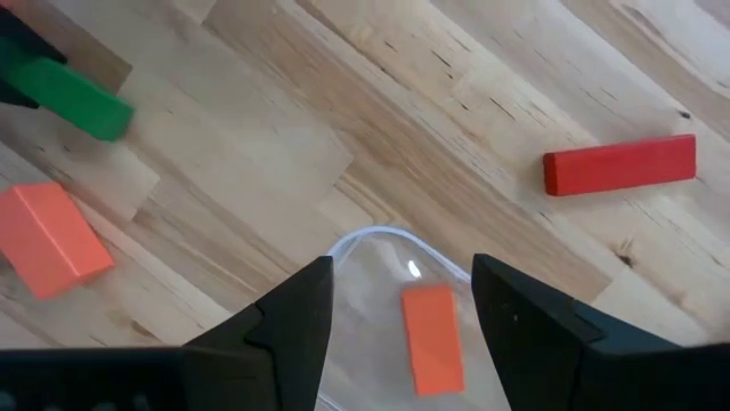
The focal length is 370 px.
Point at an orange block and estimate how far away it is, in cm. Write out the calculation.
Location: (429, 309)
Opposite edges: (408, 343), (458, 336)
Size in the image = sqrt((458 - 408)**2 + (343 - 336)**2) = 50 px
Real size ~ 3.0 cm
Depth = focal length * real size / size in the image = 370 * 3.0 / 50 = 22.2 cm
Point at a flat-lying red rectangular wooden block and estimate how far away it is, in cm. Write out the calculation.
Location: (647, 161)
Opposite edges: (545, 176), (695, 155)
Size in the image = sqrt((695 - 545)**2 + (176 - 155)**2) = 151 px
Real size ~ 8.1 cm
Depth = focal length * real size / size in the image = 370 * 8.1 / 151 = 19.8 cm
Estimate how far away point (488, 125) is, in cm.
21.9
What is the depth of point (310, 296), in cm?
8.0
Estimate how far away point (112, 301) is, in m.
0.238
